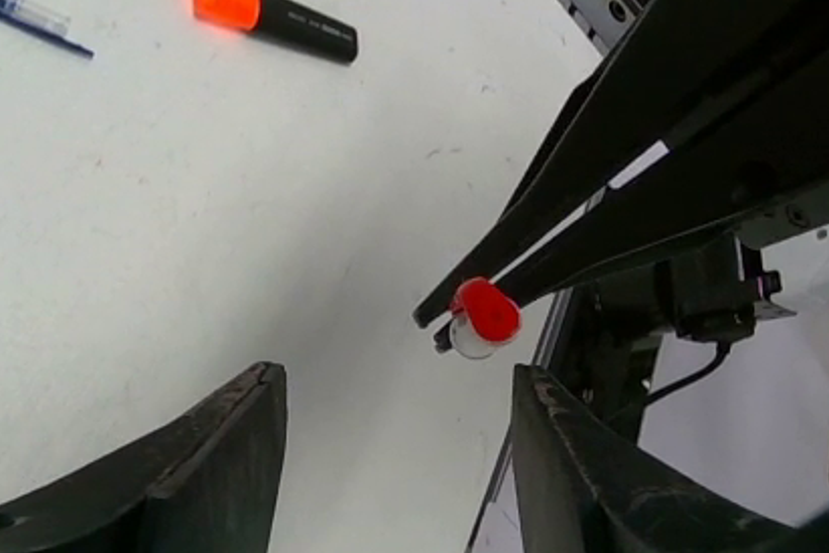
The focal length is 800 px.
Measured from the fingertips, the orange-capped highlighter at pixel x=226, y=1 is 34.8 centimeters away.
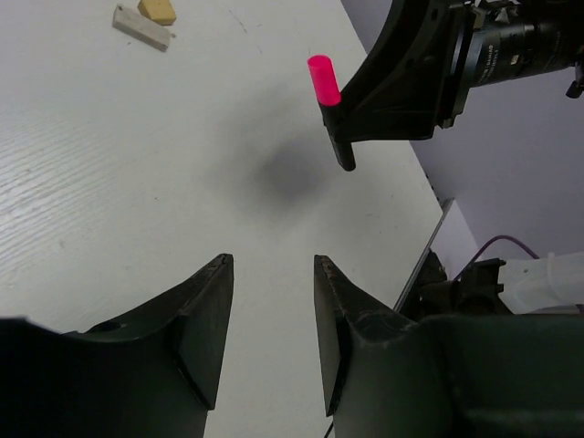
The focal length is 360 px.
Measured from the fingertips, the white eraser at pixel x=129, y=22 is 32.6 centimeters away.
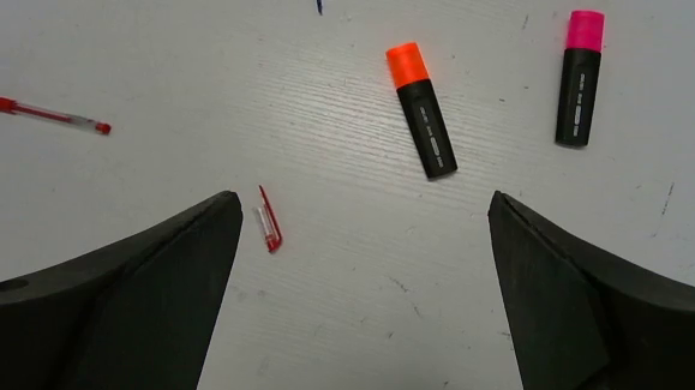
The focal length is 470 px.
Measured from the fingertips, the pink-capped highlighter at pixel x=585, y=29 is 28.7 centimeters away.
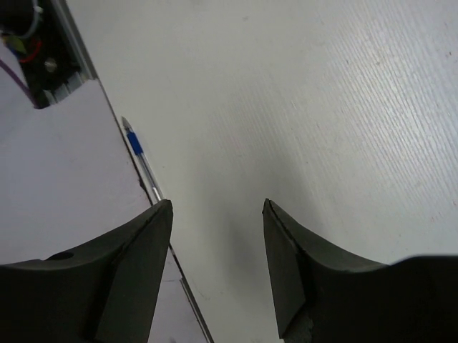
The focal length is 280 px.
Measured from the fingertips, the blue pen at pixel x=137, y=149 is 23.6 centimeters away.
